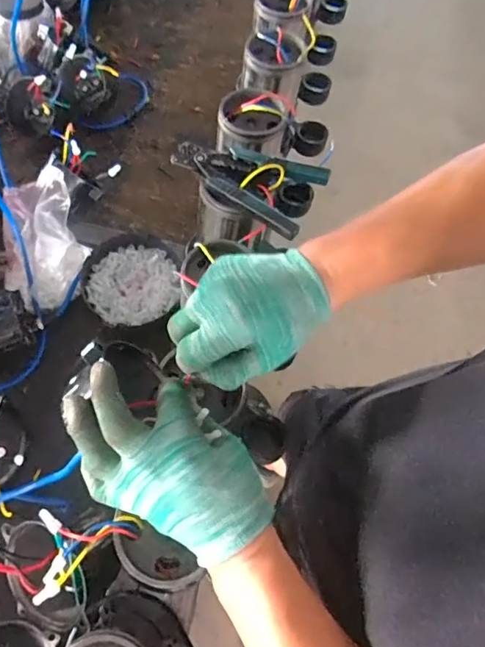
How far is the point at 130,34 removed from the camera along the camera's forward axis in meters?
0.951

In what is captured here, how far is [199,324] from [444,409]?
178mm

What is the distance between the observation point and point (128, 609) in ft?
1.644

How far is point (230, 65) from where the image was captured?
923mm

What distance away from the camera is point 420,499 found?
12.76 inches

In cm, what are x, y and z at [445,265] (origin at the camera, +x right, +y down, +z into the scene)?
(15.9, -4.9, 40.3)

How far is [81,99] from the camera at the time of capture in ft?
2.641

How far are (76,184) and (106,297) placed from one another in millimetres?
174

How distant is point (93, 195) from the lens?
688 mm

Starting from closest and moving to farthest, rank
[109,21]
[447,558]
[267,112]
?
[447,558]
[267,112]
[109,21]

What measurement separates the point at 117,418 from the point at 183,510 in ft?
0.263

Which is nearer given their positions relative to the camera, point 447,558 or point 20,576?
point 447,558

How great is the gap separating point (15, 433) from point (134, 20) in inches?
34.04

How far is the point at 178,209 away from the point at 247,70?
228 millimetres

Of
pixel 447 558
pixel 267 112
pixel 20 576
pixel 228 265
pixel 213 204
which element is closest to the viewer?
pixel 447 558

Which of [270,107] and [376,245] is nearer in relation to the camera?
[376,245]

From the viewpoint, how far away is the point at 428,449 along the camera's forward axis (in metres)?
0.336

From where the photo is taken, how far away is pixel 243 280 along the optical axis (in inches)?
14.27

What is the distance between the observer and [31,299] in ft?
2.108

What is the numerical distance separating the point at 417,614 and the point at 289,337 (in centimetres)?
18.7

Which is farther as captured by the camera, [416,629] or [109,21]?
[109,21]

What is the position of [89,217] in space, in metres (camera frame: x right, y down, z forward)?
(-0.254, -0.173, 0.745)

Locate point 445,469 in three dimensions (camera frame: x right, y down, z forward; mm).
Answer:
(123, 90, 315)
